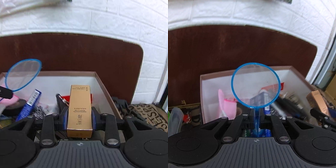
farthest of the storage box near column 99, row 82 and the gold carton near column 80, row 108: The storage box
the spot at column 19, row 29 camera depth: 0.28 metres
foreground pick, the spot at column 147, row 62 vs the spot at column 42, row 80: The spot at column 42, row 80
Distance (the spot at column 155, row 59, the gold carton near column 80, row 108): 0.46 metres
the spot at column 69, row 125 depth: 0.11 metres
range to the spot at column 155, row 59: 0.42 metres
